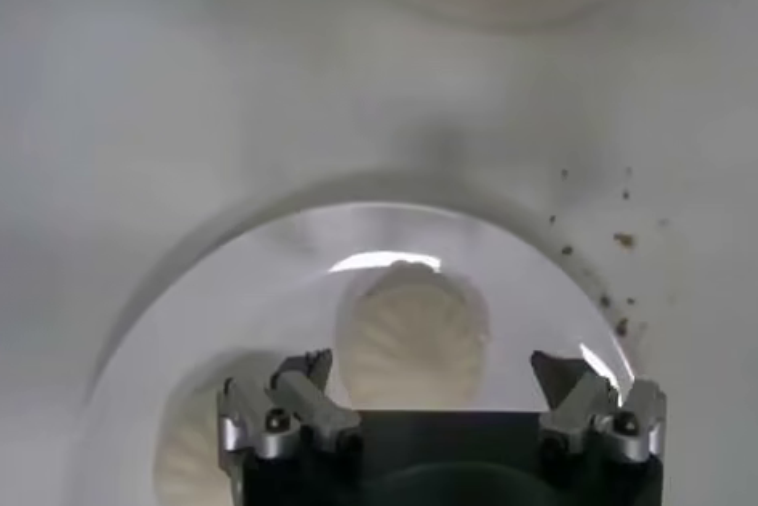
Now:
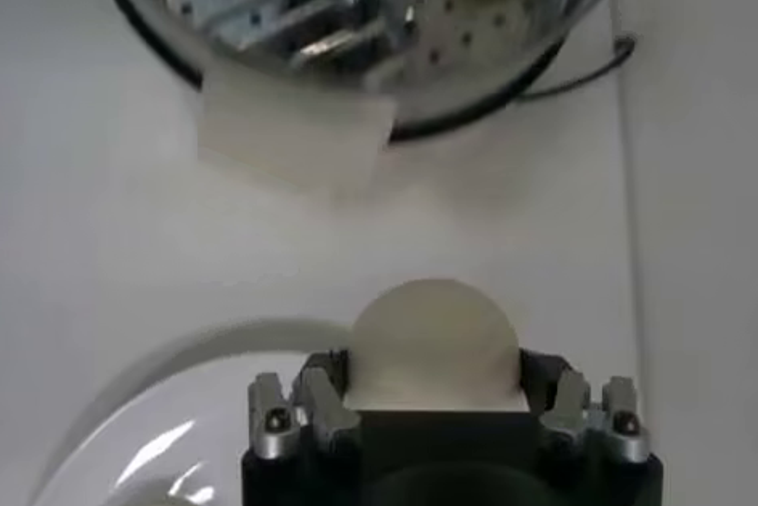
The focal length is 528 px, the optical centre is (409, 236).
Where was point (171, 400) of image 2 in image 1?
[270, 252]
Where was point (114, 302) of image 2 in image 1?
[193, 131]
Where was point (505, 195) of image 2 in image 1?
[677, 32]
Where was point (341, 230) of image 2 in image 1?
[475, 60]
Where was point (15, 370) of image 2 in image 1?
[71, 207]
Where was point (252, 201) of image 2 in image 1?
[365, 15]
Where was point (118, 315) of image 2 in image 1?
[197, 147]
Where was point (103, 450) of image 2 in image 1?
[186, 308]
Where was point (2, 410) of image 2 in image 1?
[57, 255]
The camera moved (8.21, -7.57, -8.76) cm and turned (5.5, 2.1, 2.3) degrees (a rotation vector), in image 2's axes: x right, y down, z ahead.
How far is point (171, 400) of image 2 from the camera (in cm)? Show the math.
Match in image 1: (270, 252)
Lens distortion: small
Without the rotation = (270, 252) rotated by (-5.5, -2.1, -2.3) degrees = (250, 310)
Shift in y = 310 - 400 = -90 px
Pixels from centre = 310 - 236 = 74 px
Depth = (focal length * move down - pixels from centre * move ahead) / shift = (528 * (-7.57) - 74 * (-8.76)) / (-90) = (-3996.96 - (-648.24)) / (-90) = -3348.72 / (-90) = 37.2 cm
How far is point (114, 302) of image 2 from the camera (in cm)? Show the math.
Match in image 1: (193, 131)
Lens distortion: small
Without the rotation = (193, 131) rotated by (-5.5, -2.1, -2.3) degrees = (170, 191)
Shift in y = 191 - 302 = -111 px
Pixels from centre = 191 - 236 = -45 px
Depth = (focal length * move down - pixels from centre * move ahead) / shift = (528 * (-7.57) - (-45) * (-8.76)) / (-111) = (-3996.96 - 394.2) / (-111) = -4391.16 / (-111) = 39.6 cm
